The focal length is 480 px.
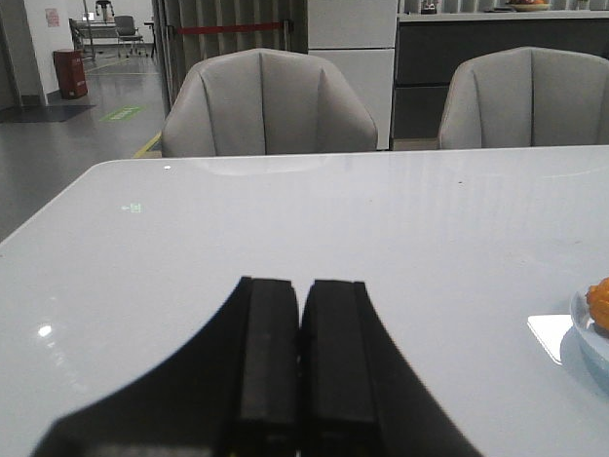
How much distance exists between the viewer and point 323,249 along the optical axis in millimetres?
559

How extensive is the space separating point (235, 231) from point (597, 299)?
39.6 cm

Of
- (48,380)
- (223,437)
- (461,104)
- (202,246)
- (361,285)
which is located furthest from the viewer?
(461,104)

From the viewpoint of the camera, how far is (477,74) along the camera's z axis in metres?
1.083

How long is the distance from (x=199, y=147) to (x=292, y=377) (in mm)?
1087

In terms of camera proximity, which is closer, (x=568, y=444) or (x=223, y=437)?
(x=223, y=437)

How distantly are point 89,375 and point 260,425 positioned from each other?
357mm

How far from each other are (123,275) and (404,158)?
1.827 feet

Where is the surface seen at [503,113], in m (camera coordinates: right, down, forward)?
(0.455, -0.263, 1.091)

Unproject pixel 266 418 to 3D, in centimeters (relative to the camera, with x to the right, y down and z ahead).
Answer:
(-0.6, 2.8, 7.3)

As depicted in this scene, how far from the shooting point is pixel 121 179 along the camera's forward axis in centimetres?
80.5

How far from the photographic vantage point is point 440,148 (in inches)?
40.04

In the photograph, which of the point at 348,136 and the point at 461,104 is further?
the point at 348,136

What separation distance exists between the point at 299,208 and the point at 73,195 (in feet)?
1.174

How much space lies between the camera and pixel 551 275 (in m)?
0.496

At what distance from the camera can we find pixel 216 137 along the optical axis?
3.811 feet

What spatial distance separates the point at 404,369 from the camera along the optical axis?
0.085 metres

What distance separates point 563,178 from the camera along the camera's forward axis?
0.759 m

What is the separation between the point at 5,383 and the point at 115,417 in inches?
14.99

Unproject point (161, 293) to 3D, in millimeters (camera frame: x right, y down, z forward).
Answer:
(-144, 65, 484)

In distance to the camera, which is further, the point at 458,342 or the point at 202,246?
the point at 202,246

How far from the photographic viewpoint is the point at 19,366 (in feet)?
1.280

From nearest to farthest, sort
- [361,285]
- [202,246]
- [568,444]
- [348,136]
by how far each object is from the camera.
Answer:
[361,285] < [568,444] < [202,246] < [348,136]
